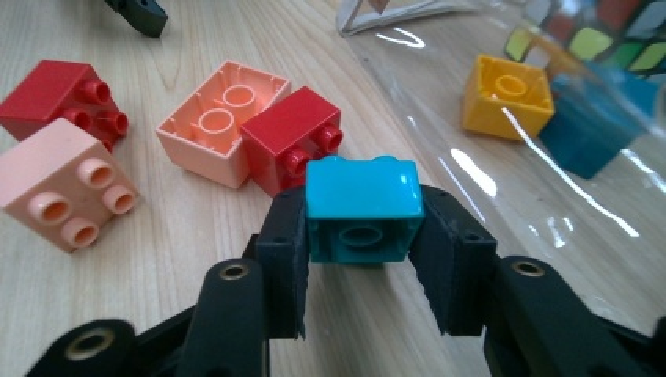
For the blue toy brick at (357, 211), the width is 0.031 meters.
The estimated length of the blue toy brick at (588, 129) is 0.046 meters.
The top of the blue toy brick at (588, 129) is 0.032 meters above the table.
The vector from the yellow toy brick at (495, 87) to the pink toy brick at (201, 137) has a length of 0.125 meters.
